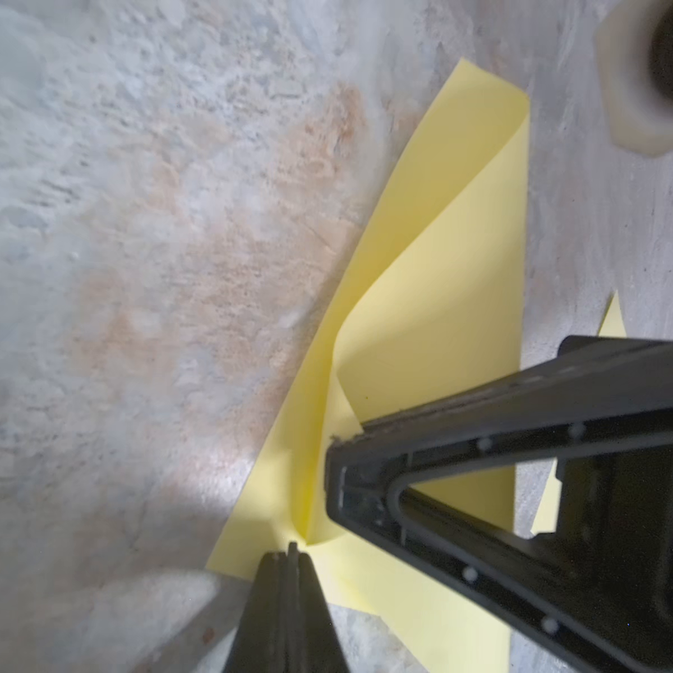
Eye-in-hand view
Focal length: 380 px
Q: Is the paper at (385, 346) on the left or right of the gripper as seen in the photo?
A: Right
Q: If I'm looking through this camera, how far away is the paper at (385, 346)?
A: 10.0 cm
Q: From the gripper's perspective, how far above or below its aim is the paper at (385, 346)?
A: Up 4.3 cm
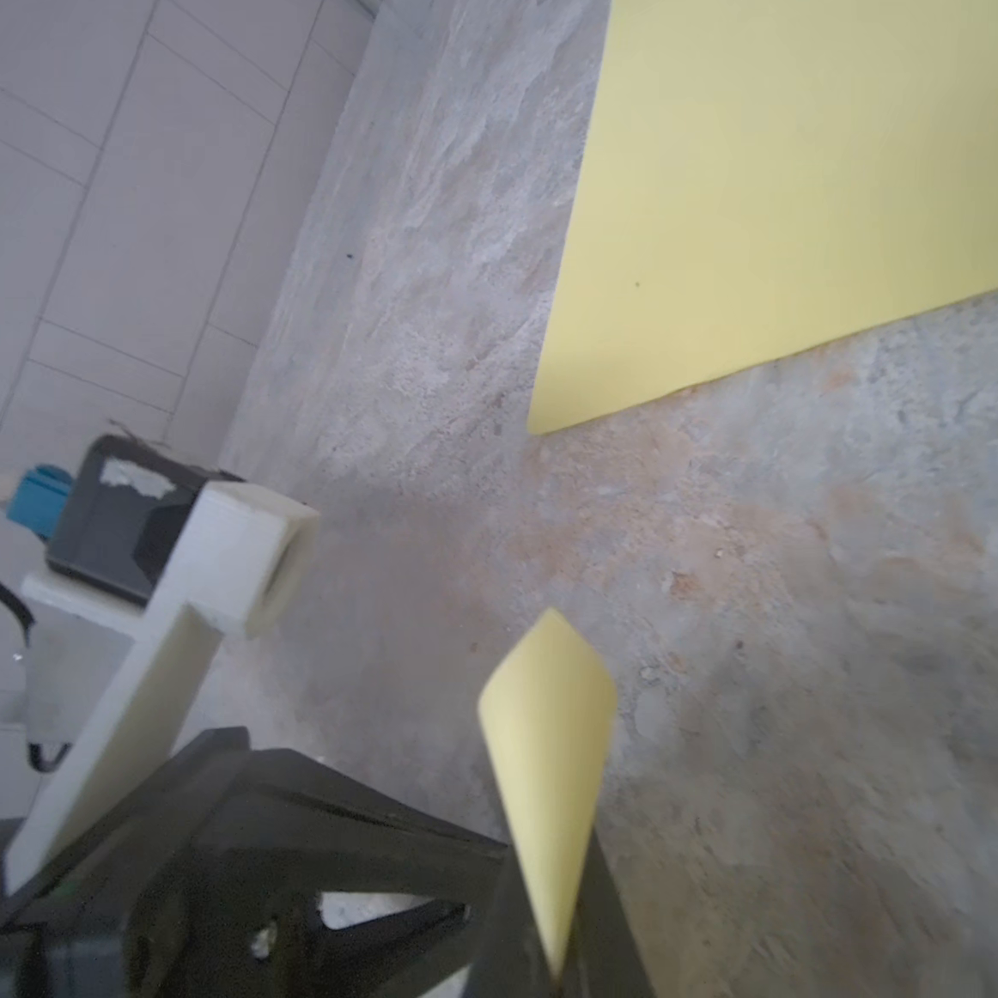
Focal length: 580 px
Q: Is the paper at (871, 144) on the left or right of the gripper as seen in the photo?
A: Right
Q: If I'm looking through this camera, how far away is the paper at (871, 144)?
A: 14.8 cm
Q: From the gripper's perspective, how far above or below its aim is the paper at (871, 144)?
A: Up 10.1 cm
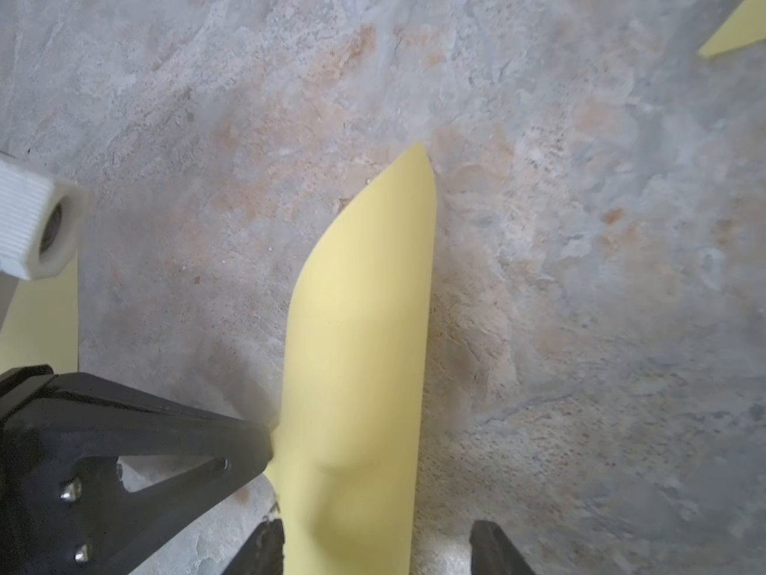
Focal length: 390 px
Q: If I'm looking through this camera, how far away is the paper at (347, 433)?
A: 12.3 cm
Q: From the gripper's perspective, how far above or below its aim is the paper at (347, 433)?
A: Up 0.2 cm
